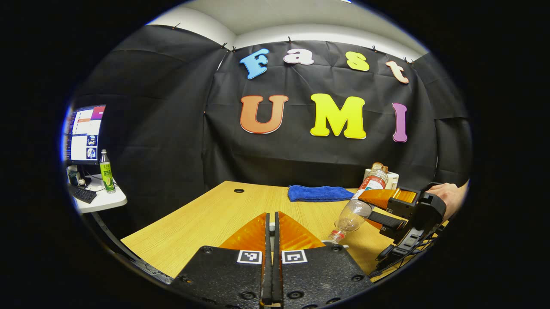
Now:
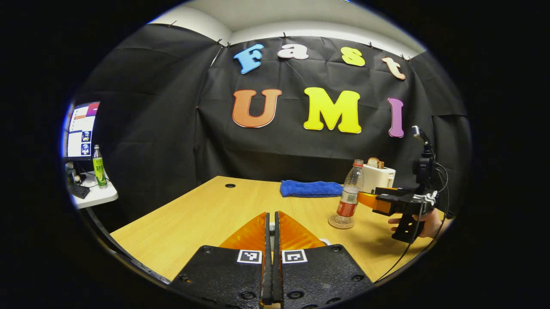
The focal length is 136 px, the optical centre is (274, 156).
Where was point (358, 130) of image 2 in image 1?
[363, 136]
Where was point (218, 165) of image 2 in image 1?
[225, 170]
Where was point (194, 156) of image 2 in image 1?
[201, 160]
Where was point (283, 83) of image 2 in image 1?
[289, 89]
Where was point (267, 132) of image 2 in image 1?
[275, 138]
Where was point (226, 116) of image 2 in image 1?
[233, 122]
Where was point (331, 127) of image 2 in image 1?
[336, 133]
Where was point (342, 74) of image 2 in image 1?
[347, 79]
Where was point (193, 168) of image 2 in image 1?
[201, 172]
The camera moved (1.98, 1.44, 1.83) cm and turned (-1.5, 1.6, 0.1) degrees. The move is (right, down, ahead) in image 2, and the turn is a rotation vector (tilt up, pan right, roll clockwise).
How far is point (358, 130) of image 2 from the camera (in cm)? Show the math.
In image 1: (363, 136)
Lens distortion: too large to triangulate
Depth by eye ~ 66.8 cm
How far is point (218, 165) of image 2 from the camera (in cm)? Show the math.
In image 1: (225, 170)
Lens distortion: small
Without the rotation = (225, 170) rotated by (1.5, -1.6, -0.1) degrees = (221, 167)
Parallax in x = 221 - 218 = 3 px, too small to triangulate
Depth by eye ~ 80.0 cm
